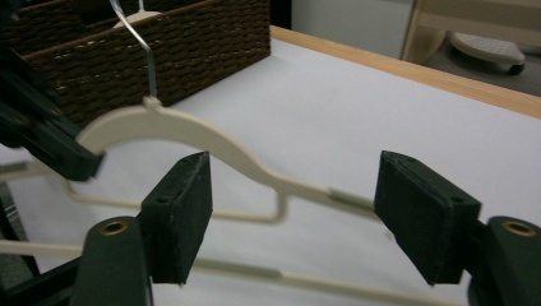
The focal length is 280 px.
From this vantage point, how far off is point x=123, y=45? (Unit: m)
0.339 metres.
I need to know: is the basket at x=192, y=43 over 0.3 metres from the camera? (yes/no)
Yes.
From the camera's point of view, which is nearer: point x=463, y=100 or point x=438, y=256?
Point x=438, y=256.
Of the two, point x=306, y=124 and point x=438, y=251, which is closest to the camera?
Point x=438, y=251.
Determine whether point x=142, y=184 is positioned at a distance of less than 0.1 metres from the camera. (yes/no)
No.
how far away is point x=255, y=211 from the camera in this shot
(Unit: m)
0.272 metres.
